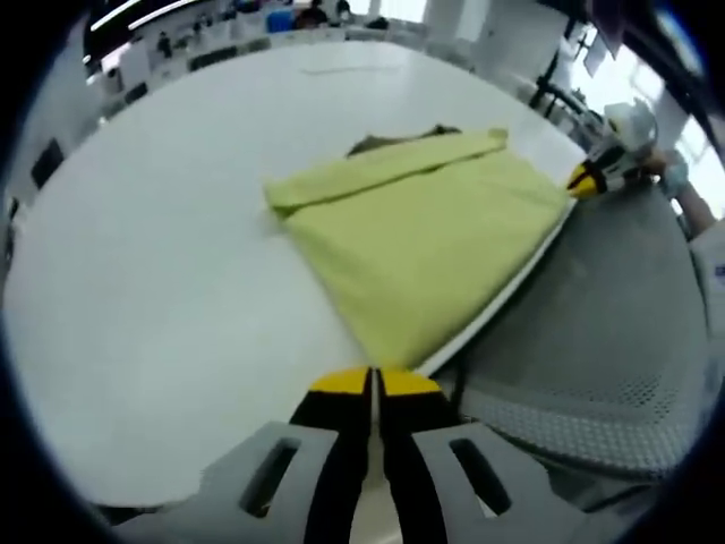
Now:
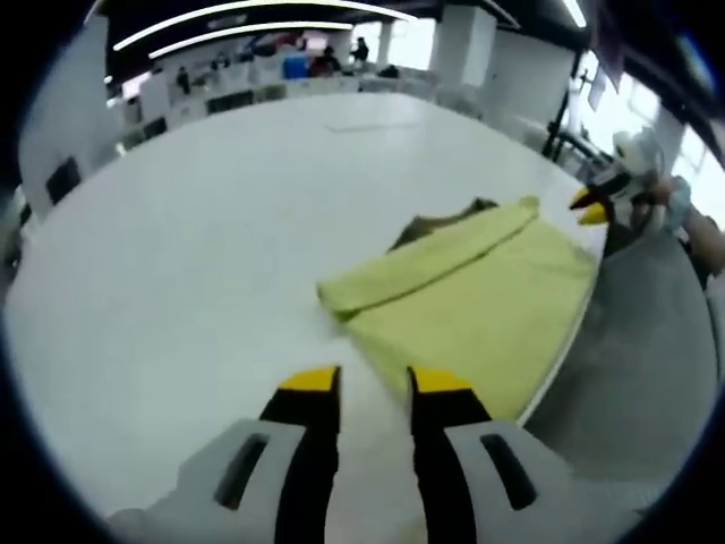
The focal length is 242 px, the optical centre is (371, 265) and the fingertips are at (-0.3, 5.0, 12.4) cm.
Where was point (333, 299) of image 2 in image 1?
[275, 196]
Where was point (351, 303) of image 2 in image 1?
[291, 200]
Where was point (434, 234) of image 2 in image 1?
[383, 147]
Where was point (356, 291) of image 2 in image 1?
[297, 190]
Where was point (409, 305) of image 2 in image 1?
[350, 206]
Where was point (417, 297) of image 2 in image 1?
[358, 199]
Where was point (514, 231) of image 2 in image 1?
[474, 155]
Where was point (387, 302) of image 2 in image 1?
[328, 201]
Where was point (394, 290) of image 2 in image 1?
[334, 191]
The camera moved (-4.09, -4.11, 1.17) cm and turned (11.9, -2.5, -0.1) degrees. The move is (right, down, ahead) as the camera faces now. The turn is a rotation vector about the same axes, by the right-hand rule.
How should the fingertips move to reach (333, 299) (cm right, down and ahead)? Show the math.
Same point in image 1: (275, 196)
Lens distortion: too large to triangulate
Estimated depth ≈ 18.1 cm
Right of the camera = (x − centre x) × depth ÷ focal length = (333 − 371) × 18.1 ÷ 242 = -2.8 cm
Down from the camera = (y − centre y) × depth ÷ focal length = (299 − 265) × 18.1 ÷ 242 = 2.5 cm
Offset = (right, down, depth) − fingertips = (-2.8, 2.5, 18.1) − (-0.3, 5.0, 12.4) = (-2.5, -2.5, 5.7) cm
If I closed now, would that point be between the fingertips? no
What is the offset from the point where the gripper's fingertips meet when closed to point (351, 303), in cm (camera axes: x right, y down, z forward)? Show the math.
Same point in image 1: (291, 200)
Lens distortion: small
With the camera's turn undone = (291, 200) rotated by (-11.9, 2.5, 0.1) degrees = (305, 252)
Disparity in y = 252 − 303 = -51 px
Pixels from centre = 252 − 265 = -13 px
Depth = (focal length × move down − pixels from centre × move ahead) ÷ disparity = (242 × (-4.11) − (-13) × 1.17) ÷ (-51) = (-994.62 − (-15.21)) ÷ (-51) = -979.41 ÷ (-51) = 19.2 cm
Right of the camera = (x − centre x) × depth ÷ focal length = (351 − 371) × 19.2 ÷ 242 = -1.6 cm
Down from the camera = (y − centre y) × depth ÷ focal length = (303 − 265) × 19.2 ÷ 242 = 3.0 cm
Offset = (right, down, depth) − fingertips = (-1.6, 3.0, 19.2) − (-0.3, 5.0, 12.4) = (-1.3, -2.0, 6.8) cm
If I closed now, would that point be between the fingertips? no
